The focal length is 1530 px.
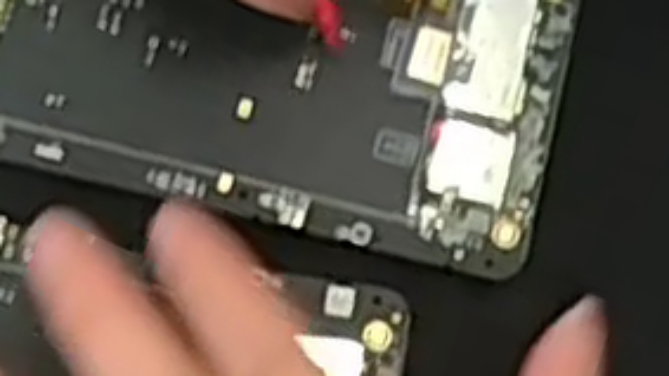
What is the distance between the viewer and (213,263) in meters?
0.271

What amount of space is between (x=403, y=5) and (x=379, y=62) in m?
0.013

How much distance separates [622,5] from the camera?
328mm

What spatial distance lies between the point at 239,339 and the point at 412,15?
3.52 inches

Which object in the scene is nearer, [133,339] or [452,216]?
[133,339]

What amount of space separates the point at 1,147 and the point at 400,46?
0.085m

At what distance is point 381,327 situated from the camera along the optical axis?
0.304m

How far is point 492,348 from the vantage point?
0.307 m

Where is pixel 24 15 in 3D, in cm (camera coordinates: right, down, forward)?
(-6.4, -3.6, 31.4)

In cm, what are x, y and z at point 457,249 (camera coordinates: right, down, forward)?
(2.5, 1.2, 30.9)

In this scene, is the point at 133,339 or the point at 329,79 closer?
the point at 133,339

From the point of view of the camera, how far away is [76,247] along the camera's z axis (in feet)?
0.887

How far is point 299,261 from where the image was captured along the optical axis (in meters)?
0.306

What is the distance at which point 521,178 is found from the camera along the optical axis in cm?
31.2

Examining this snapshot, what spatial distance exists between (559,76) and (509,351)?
5.8 centimetres

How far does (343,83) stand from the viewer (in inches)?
12.42

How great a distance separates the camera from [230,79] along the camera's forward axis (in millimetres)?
314

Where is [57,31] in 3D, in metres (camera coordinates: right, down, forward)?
(-0.057, -0.032, 0.314)

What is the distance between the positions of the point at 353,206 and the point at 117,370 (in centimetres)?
6.9

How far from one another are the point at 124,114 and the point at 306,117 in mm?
37
